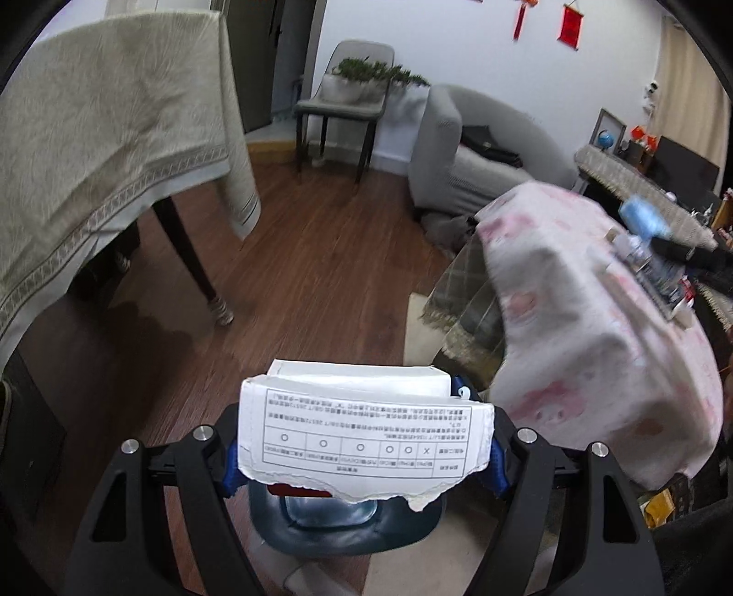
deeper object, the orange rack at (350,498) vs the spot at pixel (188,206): Not in frame.
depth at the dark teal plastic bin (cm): 42.3
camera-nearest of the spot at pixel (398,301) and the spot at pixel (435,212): spot at pixel (398,301)
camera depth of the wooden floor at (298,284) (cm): 85.4
